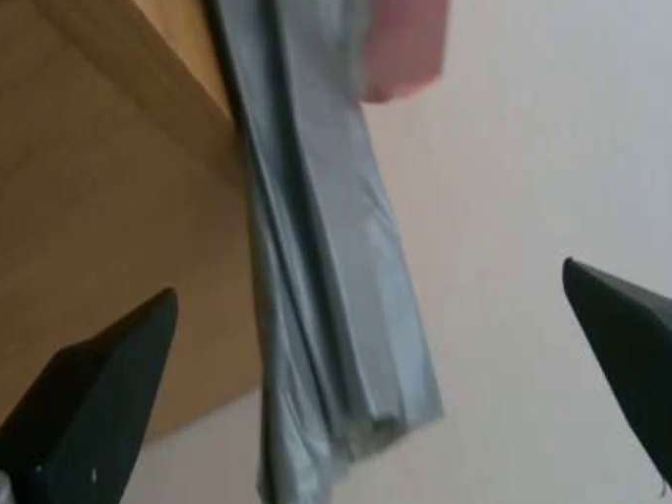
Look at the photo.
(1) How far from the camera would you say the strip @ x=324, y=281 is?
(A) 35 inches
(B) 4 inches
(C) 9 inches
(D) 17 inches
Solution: (B) 4 inches
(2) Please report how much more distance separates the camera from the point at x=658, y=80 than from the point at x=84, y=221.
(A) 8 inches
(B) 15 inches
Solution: (A) 8 inches
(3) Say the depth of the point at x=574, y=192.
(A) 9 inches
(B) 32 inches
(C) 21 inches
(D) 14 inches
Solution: (D) 14 inches
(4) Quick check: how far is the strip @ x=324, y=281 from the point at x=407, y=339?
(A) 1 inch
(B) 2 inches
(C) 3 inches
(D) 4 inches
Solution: (A) 1 inch
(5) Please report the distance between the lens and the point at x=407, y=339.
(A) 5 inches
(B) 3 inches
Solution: (A) 5 inches
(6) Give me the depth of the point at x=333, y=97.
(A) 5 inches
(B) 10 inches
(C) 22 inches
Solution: (A) 5 inches
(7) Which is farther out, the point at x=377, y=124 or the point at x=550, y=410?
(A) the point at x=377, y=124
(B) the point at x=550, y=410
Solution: (A) the point at x=377, y=124
